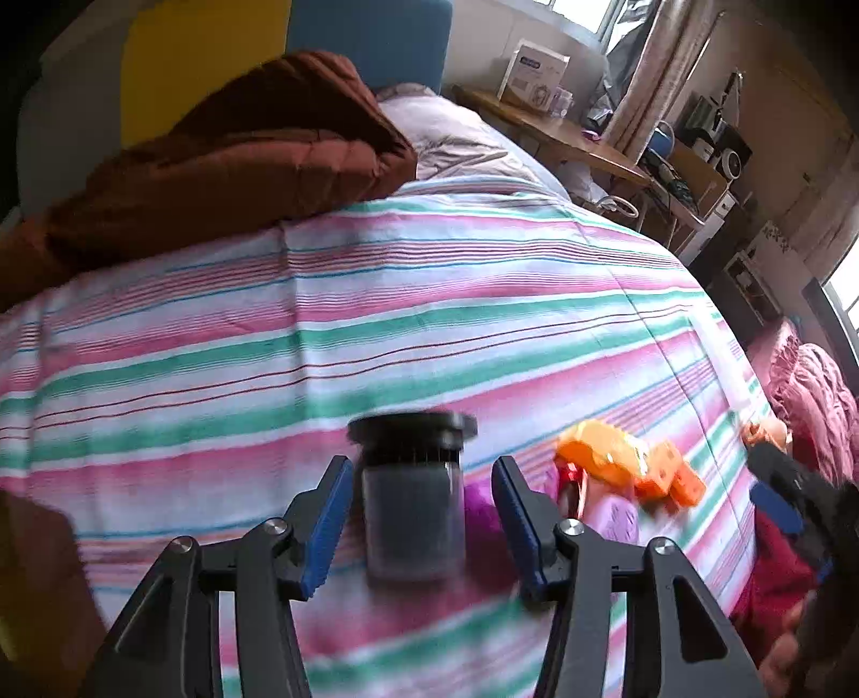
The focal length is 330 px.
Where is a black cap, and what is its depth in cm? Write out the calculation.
Location: (412, 428)
Edge pixels: (412, 445), (413, 412)
Apparent size = sqrt((413 - 412)**2 + (445 - 412)**2) = 33 px
Actual size ~ 1.3 cm
Depth = focal length * actual size / apparent size = 330 * 1.3 / 33 = 13.0 cm
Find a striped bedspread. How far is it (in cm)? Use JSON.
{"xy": [377, 300], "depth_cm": 21.5}
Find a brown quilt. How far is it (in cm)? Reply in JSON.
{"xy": [225, 155], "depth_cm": 17.1}
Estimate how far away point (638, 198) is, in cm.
115.6
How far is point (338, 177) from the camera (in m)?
0.204
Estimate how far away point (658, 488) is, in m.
0.174
